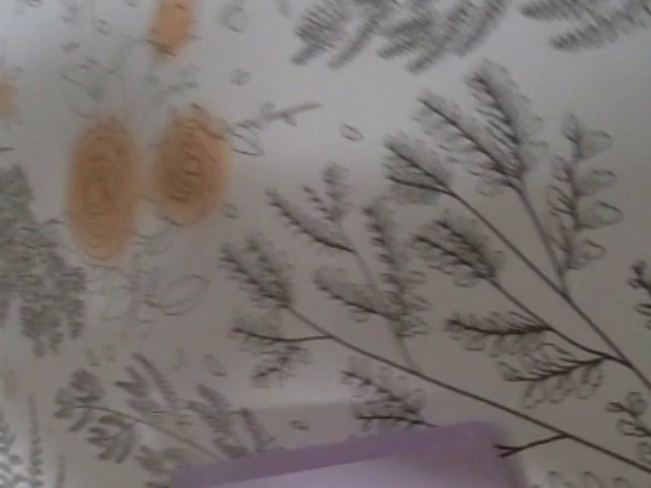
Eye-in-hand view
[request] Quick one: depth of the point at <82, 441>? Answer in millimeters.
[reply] 202 mm
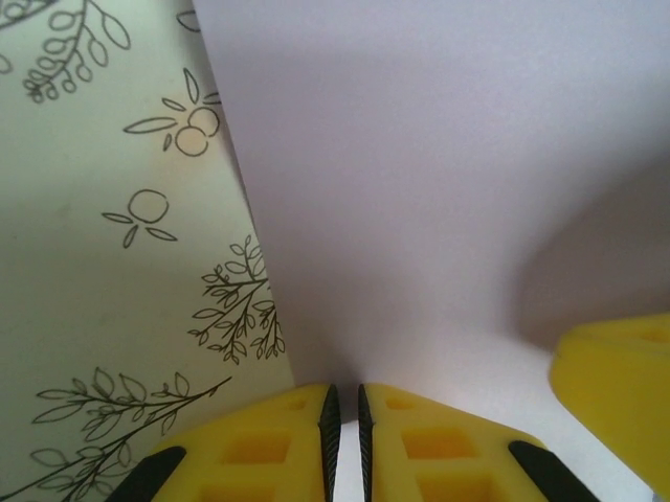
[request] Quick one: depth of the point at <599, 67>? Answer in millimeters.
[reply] 88 mm
